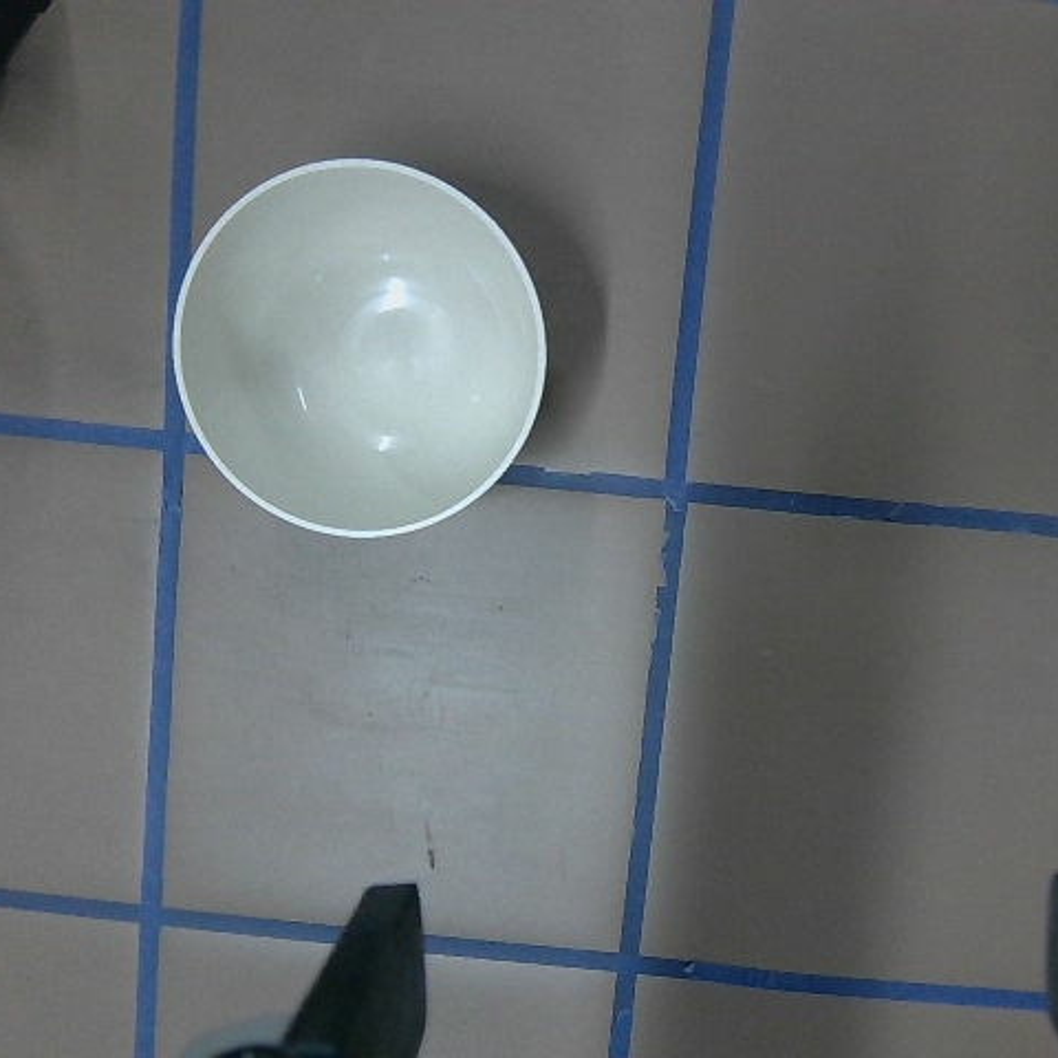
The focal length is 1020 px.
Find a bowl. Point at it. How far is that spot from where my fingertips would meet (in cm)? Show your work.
Where the fingertips would meet: pixel (728, 899), depth ≈ 16.0 cm
Bowl: pixel (362, 331), depth ≈ 47.2 cm
Forward = object depth − fingertip depth = 47.2 − 16.0 = 31.2 cm
Right of the fingertips ≈ -14.5 cm
Down from the fingertips ≈ -15.1 cm
Total distance = √(forward² + right² + down²) = √(31.2² + (-14.5)² + (-15.1)²) = 37.6 cm
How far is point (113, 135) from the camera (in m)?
0.466
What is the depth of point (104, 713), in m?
0.497
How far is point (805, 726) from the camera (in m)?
0.493
